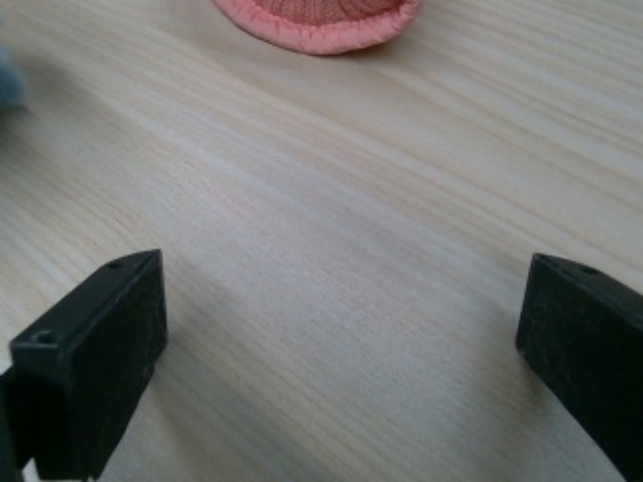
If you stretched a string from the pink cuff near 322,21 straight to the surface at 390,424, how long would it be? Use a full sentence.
The estimated distance from the surface at 390,424 to the pink cuff near 322,21 is 12.5 cm.
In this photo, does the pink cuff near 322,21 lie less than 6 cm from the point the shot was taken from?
no
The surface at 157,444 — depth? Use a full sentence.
Judging by eye, the surface at 157,444 is 9.0 cm from the camera.
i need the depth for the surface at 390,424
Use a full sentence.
Seen from the camera, the surface at 390,424 lies at a depth of 9.5 cm.
